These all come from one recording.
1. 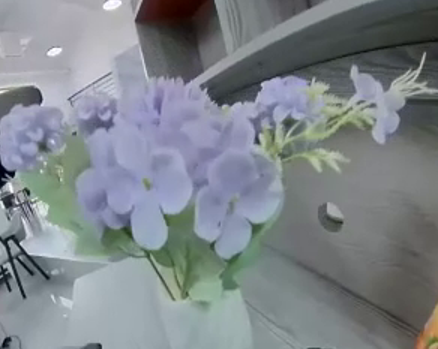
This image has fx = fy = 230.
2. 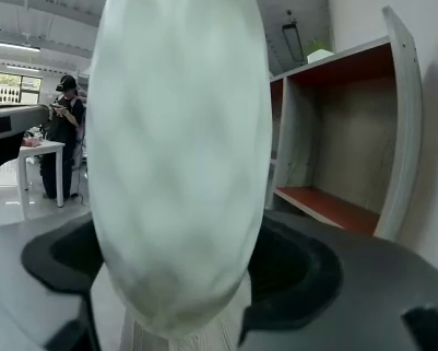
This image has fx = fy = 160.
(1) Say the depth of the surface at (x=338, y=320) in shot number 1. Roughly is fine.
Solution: 11 inches
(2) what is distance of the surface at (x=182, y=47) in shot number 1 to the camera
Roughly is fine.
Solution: 20 inches
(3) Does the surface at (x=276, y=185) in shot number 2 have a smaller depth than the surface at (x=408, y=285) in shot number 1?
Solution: No
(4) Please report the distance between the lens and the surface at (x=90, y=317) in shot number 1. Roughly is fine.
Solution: 14 inches
